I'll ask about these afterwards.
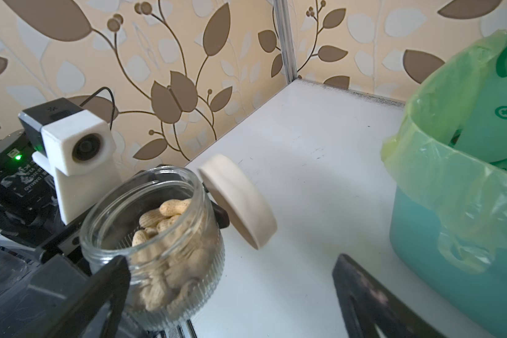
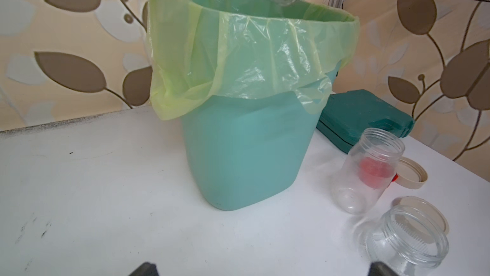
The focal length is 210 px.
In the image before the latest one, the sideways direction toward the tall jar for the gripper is left.
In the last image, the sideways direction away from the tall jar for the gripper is left.
